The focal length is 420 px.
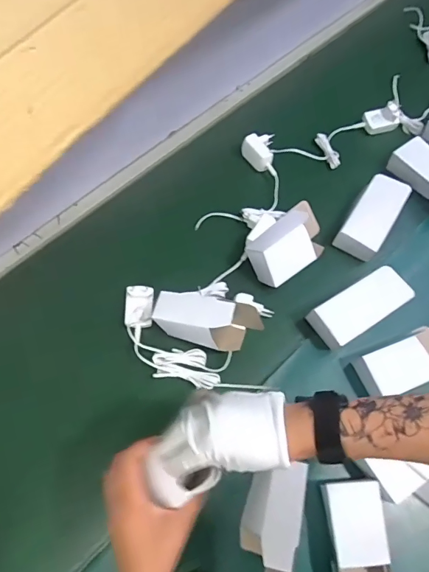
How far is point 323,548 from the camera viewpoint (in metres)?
0.528

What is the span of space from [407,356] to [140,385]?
15.23 inches

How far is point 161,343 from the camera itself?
613mm

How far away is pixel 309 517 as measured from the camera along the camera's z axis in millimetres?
542

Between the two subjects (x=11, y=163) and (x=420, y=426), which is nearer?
(x=11, y=163)

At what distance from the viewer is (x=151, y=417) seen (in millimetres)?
583

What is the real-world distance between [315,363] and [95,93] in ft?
1.662

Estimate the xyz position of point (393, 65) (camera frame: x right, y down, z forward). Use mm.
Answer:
(374, -462, 873)

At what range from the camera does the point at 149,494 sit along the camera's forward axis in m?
0.401

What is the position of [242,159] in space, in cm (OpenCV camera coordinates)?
(5.3, -23.5, 77.6)

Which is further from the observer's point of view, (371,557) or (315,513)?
(315,513)

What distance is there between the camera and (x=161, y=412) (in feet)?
1.913

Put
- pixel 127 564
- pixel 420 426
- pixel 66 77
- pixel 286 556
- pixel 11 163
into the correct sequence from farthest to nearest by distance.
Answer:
pixel 286 556, pixel 127 564, pixel 420 426, pixel 66 77, pixel 11 163

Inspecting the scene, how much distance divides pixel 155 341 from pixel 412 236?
450mm

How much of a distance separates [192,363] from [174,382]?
1.46 inches

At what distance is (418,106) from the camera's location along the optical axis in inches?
32.63

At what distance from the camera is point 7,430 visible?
27.35 inches

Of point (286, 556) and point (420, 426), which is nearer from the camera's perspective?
point (420, 426)

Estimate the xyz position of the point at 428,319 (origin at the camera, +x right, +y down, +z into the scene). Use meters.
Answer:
(0.336, 0.053, 0.655)

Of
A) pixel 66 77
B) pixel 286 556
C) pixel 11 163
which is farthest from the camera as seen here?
pixel 286 556

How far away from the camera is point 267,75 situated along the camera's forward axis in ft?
2.756

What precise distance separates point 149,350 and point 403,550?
41.6 centimetres

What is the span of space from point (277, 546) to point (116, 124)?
0.719 m
